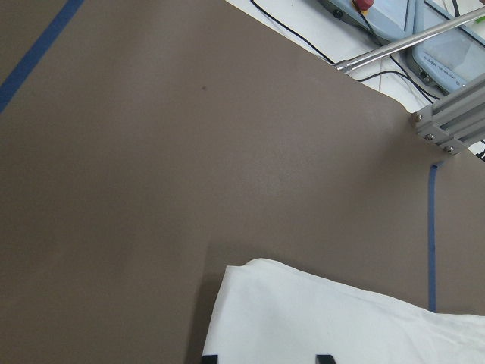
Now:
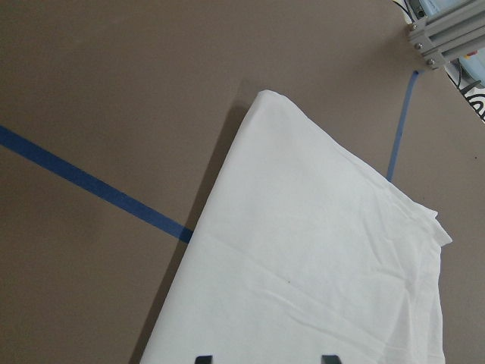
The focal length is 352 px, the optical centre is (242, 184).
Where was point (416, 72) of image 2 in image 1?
[434, 166]
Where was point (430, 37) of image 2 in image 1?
[440, 127]
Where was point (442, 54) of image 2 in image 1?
[460, 139]
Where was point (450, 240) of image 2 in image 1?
out of view
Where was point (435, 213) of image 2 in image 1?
out of view
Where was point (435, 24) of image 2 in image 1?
[443, 114]
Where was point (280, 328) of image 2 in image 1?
out of view
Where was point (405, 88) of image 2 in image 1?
[425, 189]
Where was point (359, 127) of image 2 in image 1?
[379, 262]
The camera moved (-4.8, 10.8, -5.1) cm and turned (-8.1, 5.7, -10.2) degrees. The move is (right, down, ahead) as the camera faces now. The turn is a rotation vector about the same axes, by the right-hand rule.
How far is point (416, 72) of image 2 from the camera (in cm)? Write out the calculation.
In image 1: (434, 166)
Lens distortion: small
Corrected for the turn = (434, 166) rotated by (8.1, -5.7, 10.2) degrees = (397, 148)
Parallax in y = 148 - 72 = 76 px
Pixels from centre = 148 - 184 = -36 px
Depth = (focal length * move down - pixels from centre * move ahead) / parallax = (352 * 10.8 - (-36) * (-5.1)) / 76 = (3801.6 - 183.6) / 76 = 3618 / 76 = 47.6 cm
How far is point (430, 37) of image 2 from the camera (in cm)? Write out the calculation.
In image 1: (440, 127)
Lens distortion: small
Corrected for the turn = (440, 127) rotated by (8.1, -5.7, 10.2) degrees = (412, 112)
Parallax in y = 112 - 37 = 75 px
Pixels from centre = 112 - 184 = -72 px
Depth = (focal length * move down - pixels from centre * move ahead) / parallax = (352 * 10.8 - (-72) * (-5.1)) / 75 = (3801.6 - 367.2) / 75 = 3434.4 / 75 = 45.8 cm
